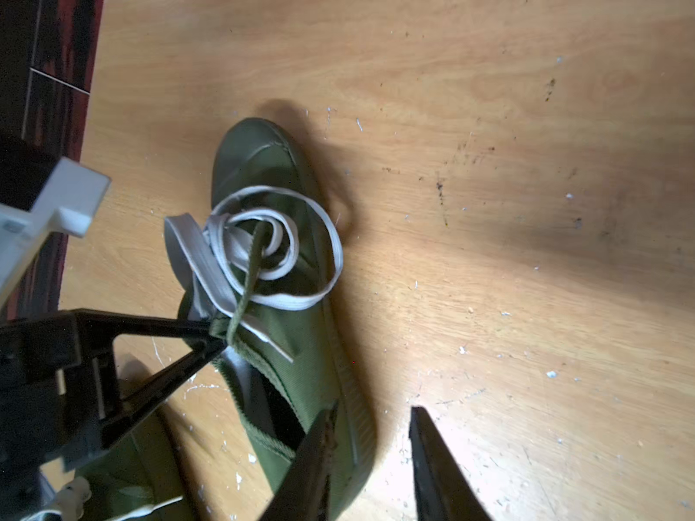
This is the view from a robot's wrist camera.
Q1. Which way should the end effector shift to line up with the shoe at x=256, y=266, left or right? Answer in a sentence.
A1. From the hand's current position, the shoe at x=256, y=266 is to the left.

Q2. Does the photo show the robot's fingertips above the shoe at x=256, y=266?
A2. No.

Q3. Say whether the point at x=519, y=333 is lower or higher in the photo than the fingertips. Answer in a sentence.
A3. In the photo, the point at x=519, y=333 appears higher than the fingertips.

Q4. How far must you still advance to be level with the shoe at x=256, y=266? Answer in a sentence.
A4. For the fingertips to be even with the shoe at x=256, y=266, the arm must advance 3.0 inches.

